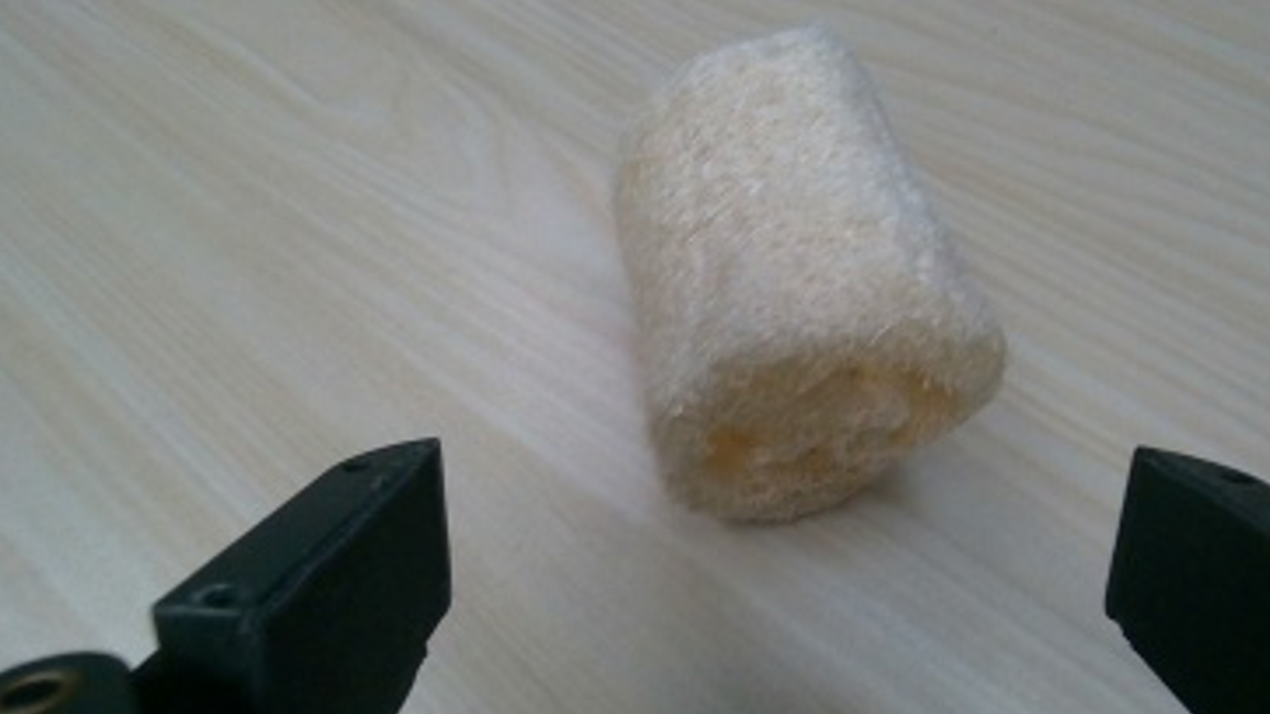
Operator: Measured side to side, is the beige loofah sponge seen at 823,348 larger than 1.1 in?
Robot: yes
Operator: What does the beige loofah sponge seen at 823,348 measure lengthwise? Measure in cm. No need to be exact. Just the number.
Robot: 8
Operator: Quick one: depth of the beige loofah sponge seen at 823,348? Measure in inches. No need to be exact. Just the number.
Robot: 4
